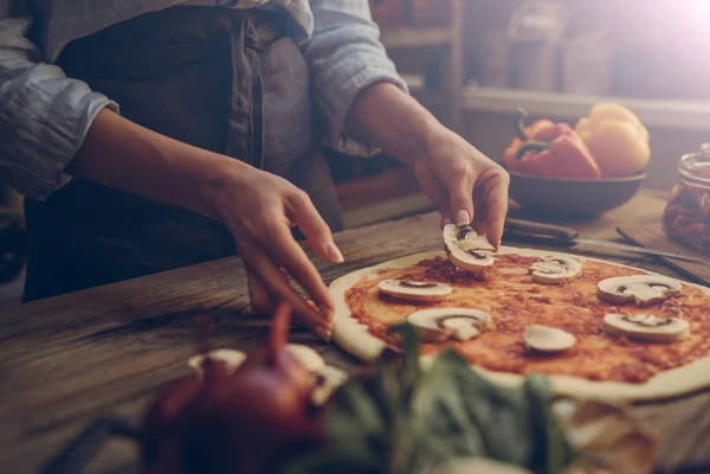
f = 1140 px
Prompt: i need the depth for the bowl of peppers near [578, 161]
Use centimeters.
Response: approx. 150.5cm

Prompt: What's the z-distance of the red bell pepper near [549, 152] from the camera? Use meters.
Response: approx. 1.525m

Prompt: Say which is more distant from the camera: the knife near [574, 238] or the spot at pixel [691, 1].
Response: the spot at pixel [691, 1]

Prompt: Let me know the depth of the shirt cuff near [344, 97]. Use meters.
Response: approx. 1.424m

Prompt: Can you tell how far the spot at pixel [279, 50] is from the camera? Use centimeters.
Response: approx. 138.5cm

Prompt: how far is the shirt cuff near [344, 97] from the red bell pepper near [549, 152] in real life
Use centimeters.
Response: approx. 29.7cm

